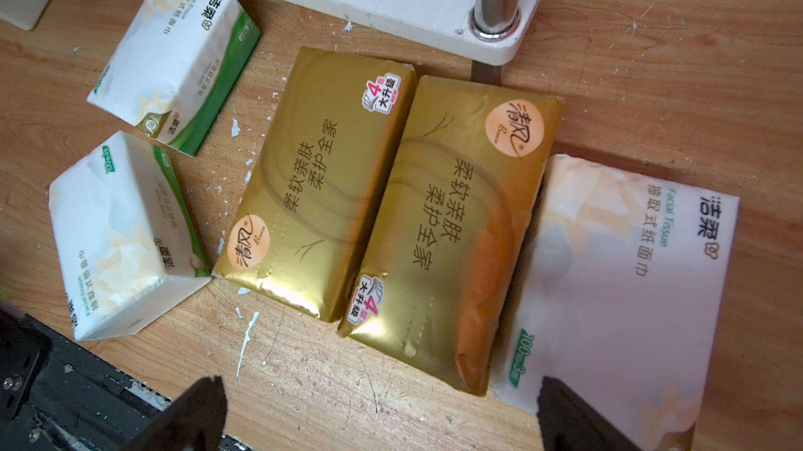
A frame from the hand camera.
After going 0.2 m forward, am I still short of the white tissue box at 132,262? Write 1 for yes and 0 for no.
0
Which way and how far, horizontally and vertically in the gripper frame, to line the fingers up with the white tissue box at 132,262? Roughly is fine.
To line the gripper up with the white tissue box at 132,262 in its own frame, it should move 0.19 m to the left and 0.05 m down.
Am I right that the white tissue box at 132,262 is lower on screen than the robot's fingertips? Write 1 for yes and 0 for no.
0.
